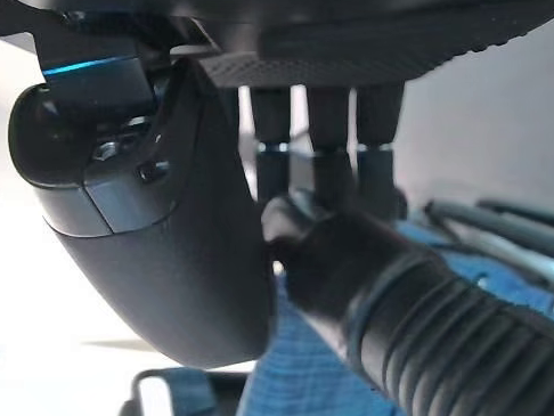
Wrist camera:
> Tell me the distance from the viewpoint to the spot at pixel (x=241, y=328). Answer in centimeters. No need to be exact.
Approx. 9 cm
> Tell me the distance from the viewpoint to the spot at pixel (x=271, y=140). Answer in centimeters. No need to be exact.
Approx. 15 cm
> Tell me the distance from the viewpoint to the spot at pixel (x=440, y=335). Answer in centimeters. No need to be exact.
Approx. 6 cm
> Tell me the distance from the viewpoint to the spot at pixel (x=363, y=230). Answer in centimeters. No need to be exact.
Approx. 9 cm
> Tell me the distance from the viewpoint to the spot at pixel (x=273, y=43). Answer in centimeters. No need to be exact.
Approx. 7 cm
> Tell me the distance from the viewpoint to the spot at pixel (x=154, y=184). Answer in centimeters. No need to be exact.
Approx. 6 cm
